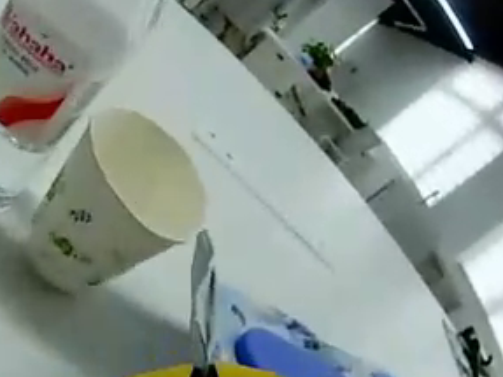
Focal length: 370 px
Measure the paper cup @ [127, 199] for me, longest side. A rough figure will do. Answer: My estimate is 0.09 m.
